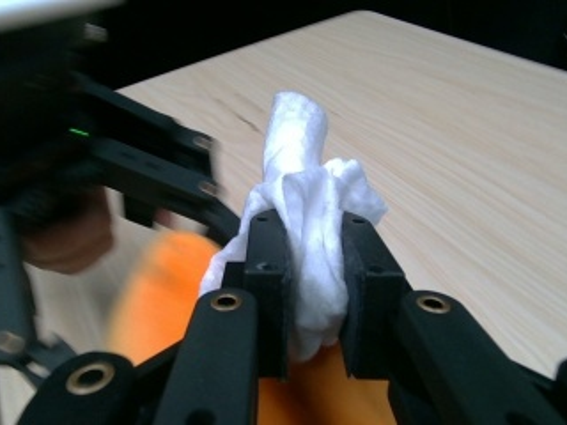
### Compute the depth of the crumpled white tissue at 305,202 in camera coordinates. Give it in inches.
approximately 3.7in

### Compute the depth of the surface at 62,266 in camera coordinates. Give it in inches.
approximately 6.9in

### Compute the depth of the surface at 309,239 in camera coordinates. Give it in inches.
approximately 3.6in

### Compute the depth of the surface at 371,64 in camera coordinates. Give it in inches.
approximately 19.2in

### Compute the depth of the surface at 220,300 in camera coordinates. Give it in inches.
approximately 2.7in

